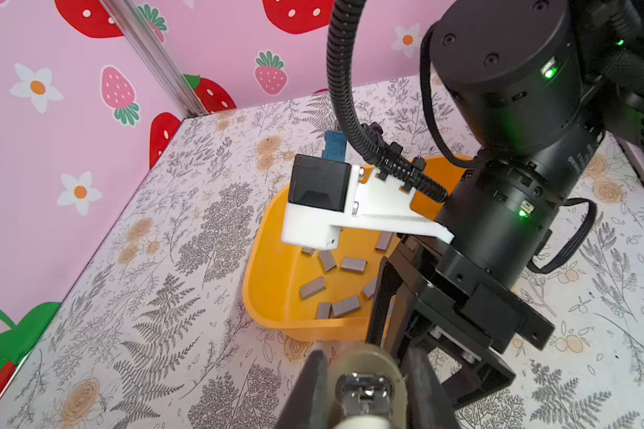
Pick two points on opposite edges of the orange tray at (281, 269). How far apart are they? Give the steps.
Real size ≈ 11.8 cm
Edge pixels: (251, 249), (361, 290)
Apparent size = √((361 − 251)² + (290 − 249)²) = 117 px
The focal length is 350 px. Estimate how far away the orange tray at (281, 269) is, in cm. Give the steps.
Depth = focal length × real size / apparent size = 350 × 11.8 / 117 = 35.3 cm
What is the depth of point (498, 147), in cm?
18.1
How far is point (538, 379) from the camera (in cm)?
27.3
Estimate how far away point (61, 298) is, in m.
0.49
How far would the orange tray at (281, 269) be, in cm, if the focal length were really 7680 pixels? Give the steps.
Depth = focal length × real size / apparent size = 7680 × 11.8 / 117 = 774.6 cm
